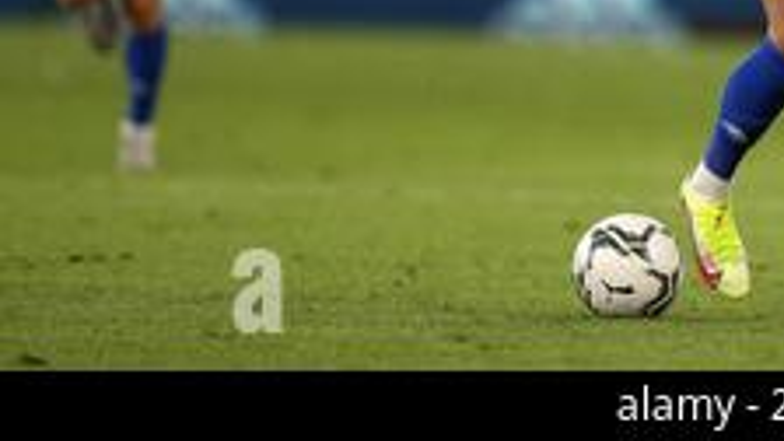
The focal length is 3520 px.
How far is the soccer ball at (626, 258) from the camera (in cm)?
937.5
